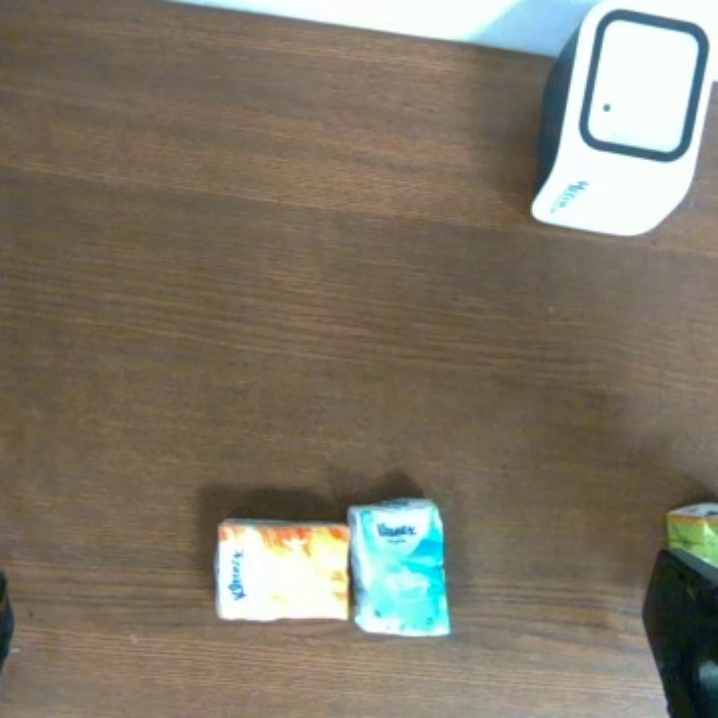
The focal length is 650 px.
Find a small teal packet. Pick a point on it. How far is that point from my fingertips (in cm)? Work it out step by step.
Where the fingertips would meet: pixel (328, 590), depth ≈ 9.5 cm
Small teal packet: pixel (395, 527), depth ≈ 37.1 cm
Ahead = object depth − fingertip depth = 37.1 − 9.5 = 27.6 cm
Right of the fingertips ≈ 3.6 cm
Down from the fingertips ≈ 6.2 cm
Total distance = √(ahead² + right² + down²) = √(27.6² + 3.6² + 6.2²) = 28.5 cm
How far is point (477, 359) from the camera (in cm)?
43.3
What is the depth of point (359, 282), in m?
0.438
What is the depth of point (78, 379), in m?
0.404
